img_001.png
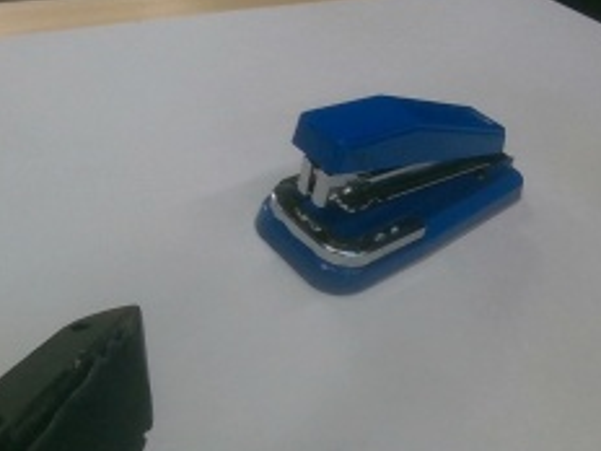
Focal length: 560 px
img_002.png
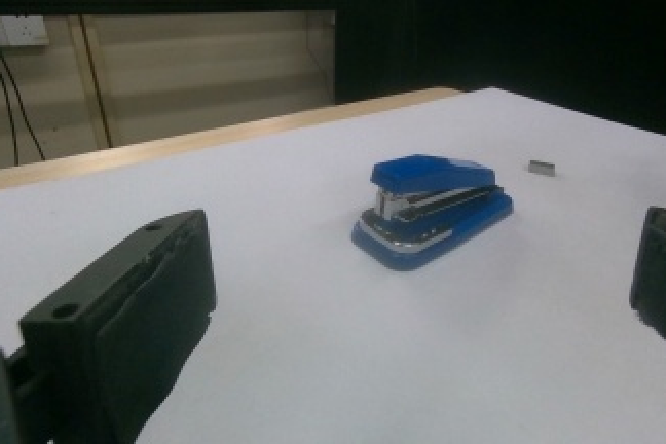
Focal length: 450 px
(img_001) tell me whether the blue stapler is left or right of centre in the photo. Right
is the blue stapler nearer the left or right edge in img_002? Right
